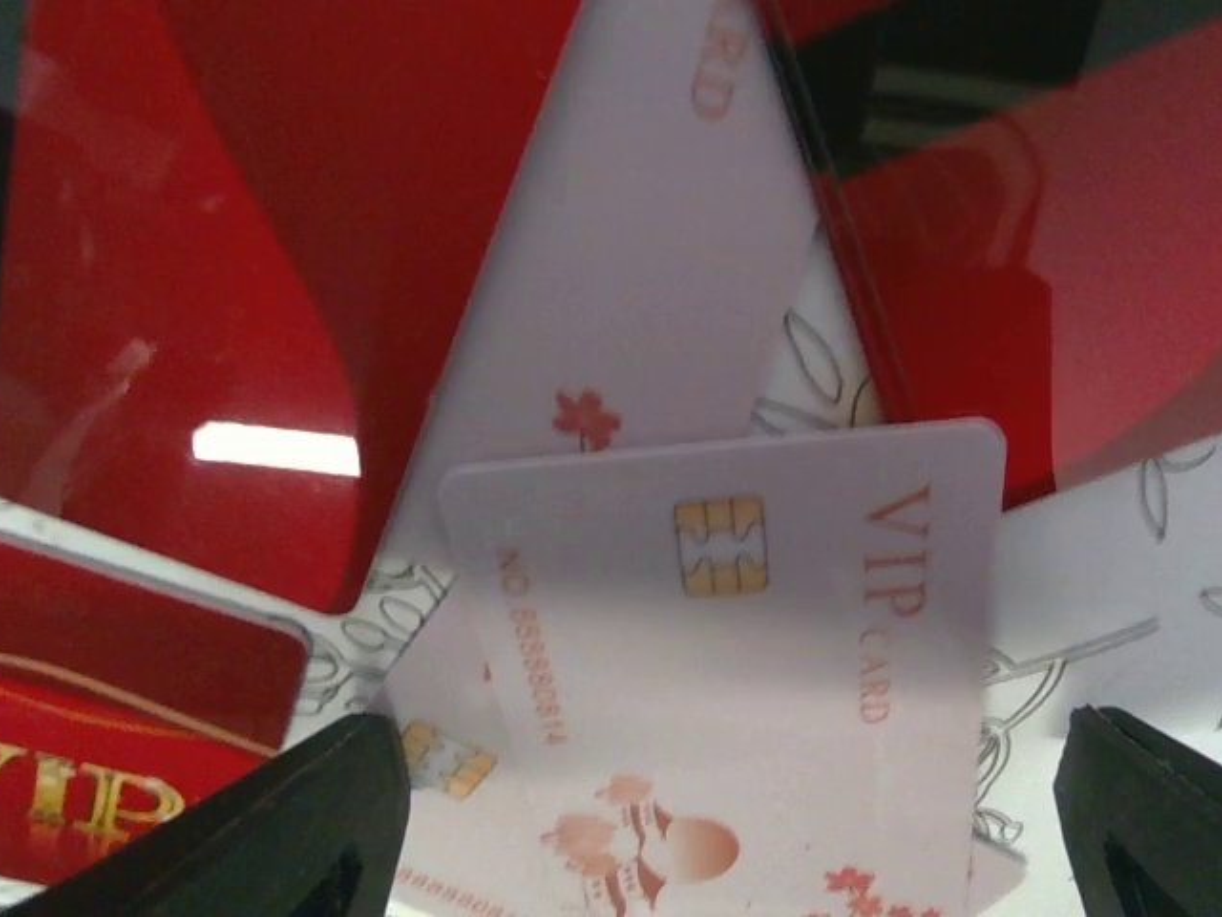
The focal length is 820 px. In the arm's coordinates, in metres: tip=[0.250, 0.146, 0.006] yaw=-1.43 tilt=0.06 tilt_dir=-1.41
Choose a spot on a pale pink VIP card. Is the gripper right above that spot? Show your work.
Pale pink VIP card: pixel (650, 253)
Going straight down, the gripper lands at: (739, 743)
Error right in the image ~ -0.007 m
Error up in the image ~ 0.059 m
Image right, in the arm's axes = (cos(yaw), sin(yaw)) = (cos(-1.43), sin(-1.43)) = (0.140, -0.990)
Image up, in the arm's axes = (-sin(yaw), cos(yaw)) = (0.990, 0.140)
Move = error right * image right + error up * image up = -0.007 * (0.140, -0.990) + 0.059 * (0.990, 0.140) = (0.057, 0.015) m
Goal = tip + move = (0.250, 0.146) + (0.057, 0.015) = (0.307, 0.161) m
Length of the move = sqrt(0.057**2 + 0.015**2) = 0.059 m
Lined up (within 0.02 m)? 0.059 >= 0.02, so no
